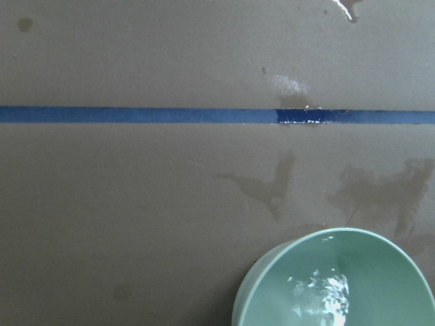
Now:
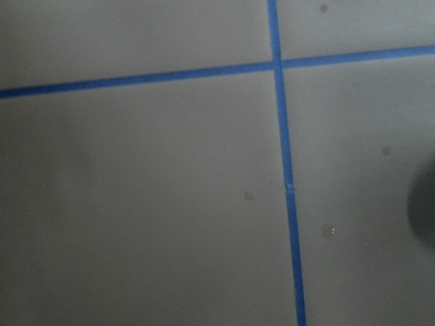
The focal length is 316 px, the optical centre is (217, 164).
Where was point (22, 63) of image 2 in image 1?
out of view
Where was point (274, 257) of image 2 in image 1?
out of view
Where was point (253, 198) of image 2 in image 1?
out of view
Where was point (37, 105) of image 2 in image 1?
out of view
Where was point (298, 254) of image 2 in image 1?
out of view
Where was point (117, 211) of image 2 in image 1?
out of view
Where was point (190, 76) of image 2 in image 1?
out of view
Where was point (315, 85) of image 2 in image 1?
out of view
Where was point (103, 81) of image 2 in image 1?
out of view
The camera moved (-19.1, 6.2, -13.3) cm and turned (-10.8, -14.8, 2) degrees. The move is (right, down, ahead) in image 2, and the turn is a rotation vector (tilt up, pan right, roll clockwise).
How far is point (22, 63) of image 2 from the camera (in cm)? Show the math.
Same point in image 1: out of view, so can't triangulate
Depth by eye ≈ 33.2 cm
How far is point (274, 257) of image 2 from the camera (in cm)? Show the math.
Same point in image 1: out of view, so can't triangulate
Depth by eye ≈ 34.1 cm
